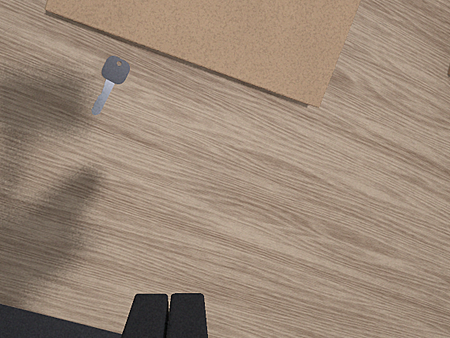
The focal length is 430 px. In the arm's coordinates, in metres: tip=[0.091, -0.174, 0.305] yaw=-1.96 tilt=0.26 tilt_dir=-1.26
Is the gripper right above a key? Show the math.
Key: pixel (111, 78)
Going straight down, the gripper lands at: (135, 126)
Offset right in the image ≈ -0.017 m
Offset up in the image ≈ 0.041 m
Image right, in the arm's axes = (cos(yaw), sin(yaw)) = (cos(-1.96), sin(-1.96)) = (-0.379, -0.925)
Image up, in the arm's axes = (-sin(yaw), cos(yaw)) = (0.925, -0.379)
Move = offset right × image right + offset up × image up = -0.017 × (-0.379, -0.925) + 0.041 × (0.925, -0.379) = (0.044, 0.000) m
Target = tip + move = (0.091, -0.174) + (0.044, 0.000) = (0.135, -0.174) m
Length of the move = √(0.044² + 0.000²) = 0.044 m
Lined up (within 0.02 m)? 0.044 ≥ 0.02, so no
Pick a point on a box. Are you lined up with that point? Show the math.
Box: pixel (224, 17)
Going straight down, the gripper lands at: (135, 126)
Offset right in the image ≈ 0.072 m
Offset up in the image ≈ 0.087 m
Image right, in the arm's axes = (cos(yaw), sin(yaw)) = (cos(-1.96), sin(-1.96)) = (-0.379, -0.925)
Image up, in the arm's axes = (-sin(yaw), cos(yaw)) = (0.925, -0.379)
Move = offset right × image right + offset up × image up = 0.072 × (-0.379, -0.925) + 0.087 × (0.925, -0.379) = (0.053, -0.100) m
Target = tip + move = (0.091, -0.174) + (0.053, -0.100) = (0.144, -0.274) m
Length of the move = √(0.053² + (-0.100)²) = 0.113 m
Lined up (within 0.02 m)? 0.113 ≥ 0.02, so no
